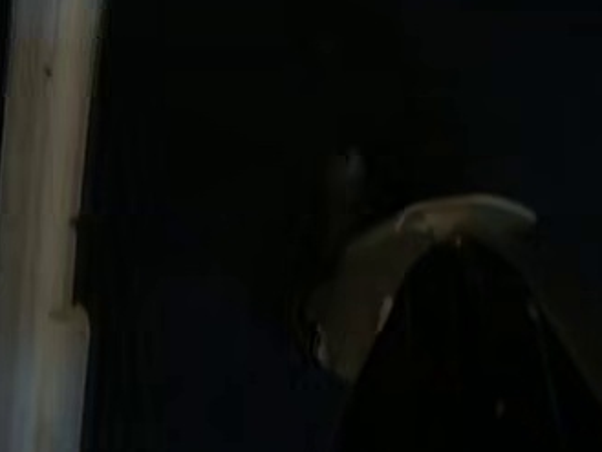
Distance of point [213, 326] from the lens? 68.9 cm.
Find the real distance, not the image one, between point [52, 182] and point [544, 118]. 44.6 cm.
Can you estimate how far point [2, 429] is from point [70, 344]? 9.5 cm.
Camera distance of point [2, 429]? 70.6 cm.
